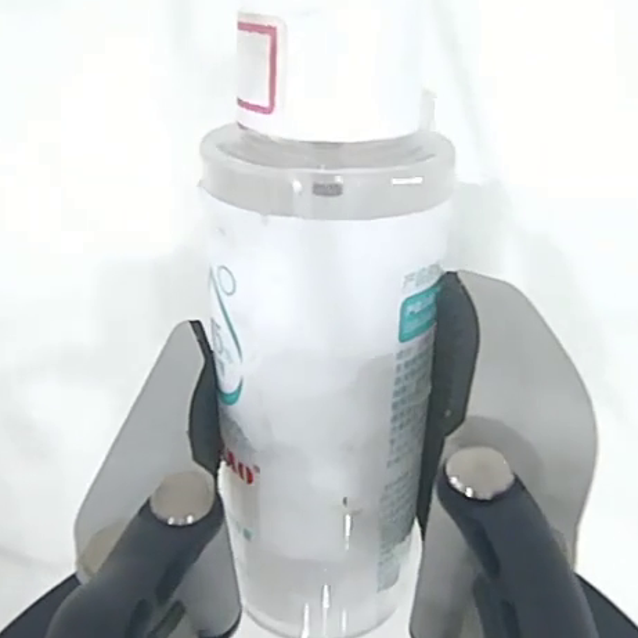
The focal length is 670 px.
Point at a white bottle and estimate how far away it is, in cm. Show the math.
Position in the image: (331, 177)
Endpoints: (206, 209), (449, 200)
Span in pixels = sqrt((449 - 206)^2 + (209 - 200)^2) = 243 px
Real span ≈ 3.4 cm
Distance = focal length * real span / span in pixels = 670 * 3.4 / 243 = 9.4 cm
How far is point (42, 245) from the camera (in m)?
0.141
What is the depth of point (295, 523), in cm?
11.2
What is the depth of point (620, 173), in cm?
12.3
